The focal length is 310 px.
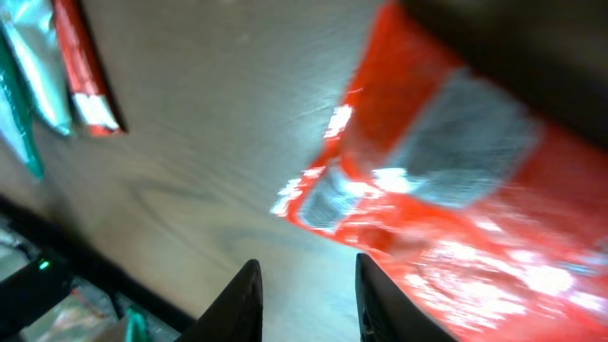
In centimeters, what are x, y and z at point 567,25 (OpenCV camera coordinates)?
(8.1, -4.4, 9.3)

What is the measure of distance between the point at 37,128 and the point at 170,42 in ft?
0.72

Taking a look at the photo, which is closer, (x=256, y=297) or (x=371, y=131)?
(x=256, y=297)

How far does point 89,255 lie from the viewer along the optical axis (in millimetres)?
401

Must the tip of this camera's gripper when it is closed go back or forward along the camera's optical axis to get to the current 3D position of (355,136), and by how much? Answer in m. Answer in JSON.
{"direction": "forward", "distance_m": 0.040}

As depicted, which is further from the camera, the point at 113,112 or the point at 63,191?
the point at 63,191

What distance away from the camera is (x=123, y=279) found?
1.245 ft

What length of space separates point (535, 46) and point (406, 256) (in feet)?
0.32

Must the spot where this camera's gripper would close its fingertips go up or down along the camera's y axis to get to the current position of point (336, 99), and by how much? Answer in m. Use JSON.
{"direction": "up", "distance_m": 0.067}

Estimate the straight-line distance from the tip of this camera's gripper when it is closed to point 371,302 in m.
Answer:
0.03

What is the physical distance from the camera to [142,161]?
0.773 feet

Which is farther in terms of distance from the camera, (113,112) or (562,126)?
(113,112)

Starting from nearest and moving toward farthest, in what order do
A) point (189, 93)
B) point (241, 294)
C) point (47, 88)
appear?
1. point (241, 294)
2. point (189, 93)
3. point (47, 88)

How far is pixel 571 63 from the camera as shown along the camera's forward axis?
3.82 inches

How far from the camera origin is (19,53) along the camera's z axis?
0.19 meters

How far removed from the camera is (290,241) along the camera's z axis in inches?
7.95

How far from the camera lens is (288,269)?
218mm

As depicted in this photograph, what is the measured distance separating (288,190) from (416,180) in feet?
0.26

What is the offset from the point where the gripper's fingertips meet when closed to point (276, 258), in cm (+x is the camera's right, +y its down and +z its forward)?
(-1.7, 2.8, 12.3)

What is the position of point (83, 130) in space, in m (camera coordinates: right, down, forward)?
(-0.181, -0.032, 0.254)

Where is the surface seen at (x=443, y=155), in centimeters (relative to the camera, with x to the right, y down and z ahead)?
(5.2, -0.5, 11.4)

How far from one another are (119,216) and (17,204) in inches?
10.39

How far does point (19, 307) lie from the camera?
350 millimetres

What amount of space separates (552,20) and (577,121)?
3.5 centimetres

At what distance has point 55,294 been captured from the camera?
1.232 ft

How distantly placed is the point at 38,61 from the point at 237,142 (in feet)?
0.46

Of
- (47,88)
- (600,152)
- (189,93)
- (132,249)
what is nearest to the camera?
(600,152)
